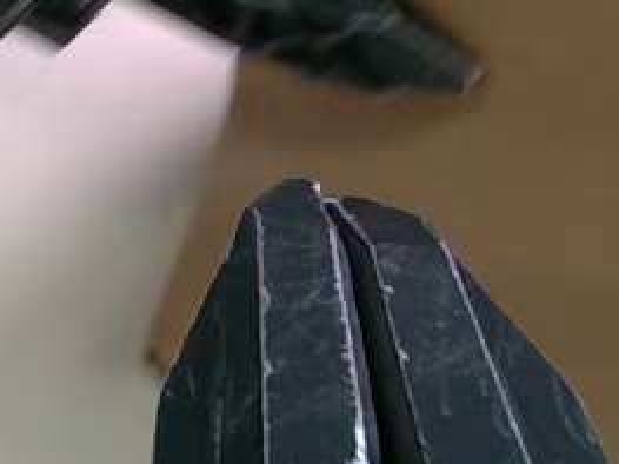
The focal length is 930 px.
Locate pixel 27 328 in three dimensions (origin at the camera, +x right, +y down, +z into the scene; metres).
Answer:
(-0.067, 0.023, 0.220)

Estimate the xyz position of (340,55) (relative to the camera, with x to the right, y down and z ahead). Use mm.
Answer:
(5, -30, 158)

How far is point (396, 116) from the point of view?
171mm

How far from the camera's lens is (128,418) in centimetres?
21.3

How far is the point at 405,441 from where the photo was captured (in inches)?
2.50

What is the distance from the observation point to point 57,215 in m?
0.233

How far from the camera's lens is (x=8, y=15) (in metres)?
0.149

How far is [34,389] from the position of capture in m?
0.214

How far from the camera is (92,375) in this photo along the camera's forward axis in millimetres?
217

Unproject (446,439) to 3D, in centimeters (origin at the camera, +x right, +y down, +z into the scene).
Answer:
(0.9, 1.3, 6.3)

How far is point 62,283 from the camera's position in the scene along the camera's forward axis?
0.225 m

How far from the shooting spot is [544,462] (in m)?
0.064
